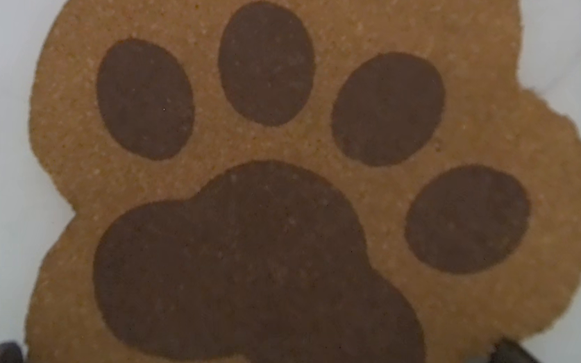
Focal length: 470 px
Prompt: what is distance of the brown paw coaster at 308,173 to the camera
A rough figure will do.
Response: 0.10 m

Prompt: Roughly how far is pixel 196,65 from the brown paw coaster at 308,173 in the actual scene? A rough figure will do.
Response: 0.03 m

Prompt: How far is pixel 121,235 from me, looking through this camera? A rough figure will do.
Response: 0.10 m

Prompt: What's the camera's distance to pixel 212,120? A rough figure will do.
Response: 0.10 m

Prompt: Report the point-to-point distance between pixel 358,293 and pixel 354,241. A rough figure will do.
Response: 0.01 m

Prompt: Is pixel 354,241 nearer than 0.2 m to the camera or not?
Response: yes

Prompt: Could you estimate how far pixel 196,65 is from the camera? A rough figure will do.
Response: 0.09 m

